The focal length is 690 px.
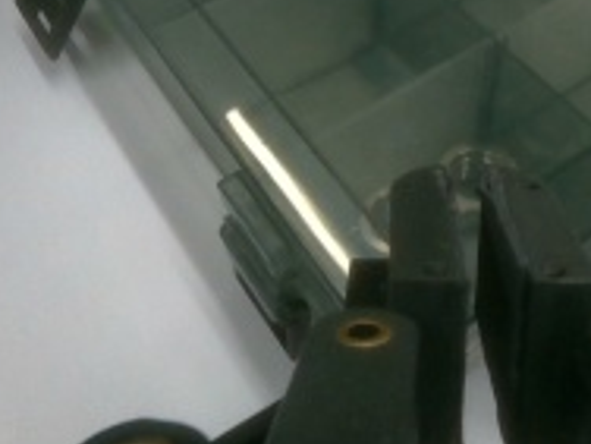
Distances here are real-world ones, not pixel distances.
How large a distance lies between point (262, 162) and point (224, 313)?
61 millimetres

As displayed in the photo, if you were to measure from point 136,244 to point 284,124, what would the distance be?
0.232 ft

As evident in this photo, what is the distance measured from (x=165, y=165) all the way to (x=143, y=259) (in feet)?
0.093

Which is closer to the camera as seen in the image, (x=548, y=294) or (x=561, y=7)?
(x=548, y=294)

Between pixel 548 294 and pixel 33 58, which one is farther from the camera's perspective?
pixel 33 58

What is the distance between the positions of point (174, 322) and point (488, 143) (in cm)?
8.8

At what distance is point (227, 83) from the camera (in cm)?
13.7

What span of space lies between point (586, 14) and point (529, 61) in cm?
1.9

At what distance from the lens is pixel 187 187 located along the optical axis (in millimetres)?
188

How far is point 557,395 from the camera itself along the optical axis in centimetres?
7.2

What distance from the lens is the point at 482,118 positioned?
16.2 cm

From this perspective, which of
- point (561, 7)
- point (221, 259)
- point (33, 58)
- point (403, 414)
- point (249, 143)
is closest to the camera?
point (403, 414)

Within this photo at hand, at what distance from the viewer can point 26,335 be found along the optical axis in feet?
0.571

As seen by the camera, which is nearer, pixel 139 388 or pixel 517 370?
pixel 517 370

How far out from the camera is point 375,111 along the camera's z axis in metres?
0.131

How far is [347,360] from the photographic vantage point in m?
0.065

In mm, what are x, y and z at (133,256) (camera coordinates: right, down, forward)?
(-40, 8, 180)

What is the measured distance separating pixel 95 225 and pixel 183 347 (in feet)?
0.141

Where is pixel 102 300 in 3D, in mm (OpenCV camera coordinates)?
(-46, 19, 175)

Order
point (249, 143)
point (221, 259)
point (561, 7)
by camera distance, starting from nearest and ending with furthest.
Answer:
point (249, 143) < point (561, 7) < point (221, 259)

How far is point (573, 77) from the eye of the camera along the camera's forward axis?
0.178 meters

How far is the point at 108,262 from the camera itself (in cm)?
18.0

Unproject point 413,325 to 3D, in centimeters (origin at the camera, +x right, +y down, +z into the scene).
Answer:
(1.2, 1.0, 6.8)
